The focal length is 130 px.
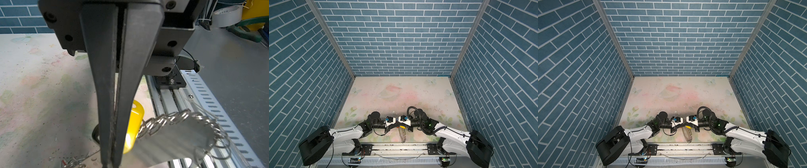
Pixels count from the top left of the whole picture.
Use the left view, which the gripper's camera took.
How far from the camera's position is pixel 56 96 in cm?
27.6

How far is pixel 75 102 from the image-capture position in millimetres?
270

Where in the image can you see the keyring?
[170, 138]

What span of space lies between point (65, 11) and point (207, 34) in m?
0.635

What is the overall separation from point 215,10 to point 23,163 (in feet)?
2.735

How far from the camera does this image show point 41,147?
0.192 meters

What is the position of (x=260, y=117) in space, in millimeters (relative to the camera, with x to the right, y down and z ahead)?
(234, 60, 302)

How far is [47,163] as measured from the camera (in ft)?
0.584

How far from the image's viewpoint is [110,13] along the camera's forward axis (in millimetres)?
63

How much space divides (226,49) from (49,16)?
1.838 feet

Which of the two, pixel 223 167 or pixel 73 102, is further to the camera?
pixel 73 102

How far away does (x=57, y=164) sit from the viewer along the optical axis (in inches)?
7.07

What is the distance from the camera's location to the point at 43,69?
0.342 m

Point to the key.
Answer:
(134, 124)

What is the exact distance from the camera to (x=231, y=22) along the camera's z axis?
0.627 meters

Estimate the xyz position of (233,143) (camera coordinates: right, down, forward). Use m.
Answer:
(0.159, 0.092, 0.250)

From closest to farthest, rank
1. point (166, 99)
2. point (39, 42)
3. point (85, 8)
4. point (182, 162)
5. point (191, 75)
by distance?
point (85, 8)
point (182, 162)
point (166, 99)
point (191, 75)
point (39, 42)

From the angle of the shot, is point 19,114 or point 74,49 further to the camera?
point 19,114

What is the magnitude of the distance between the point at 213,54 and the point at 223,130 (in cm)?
28.5
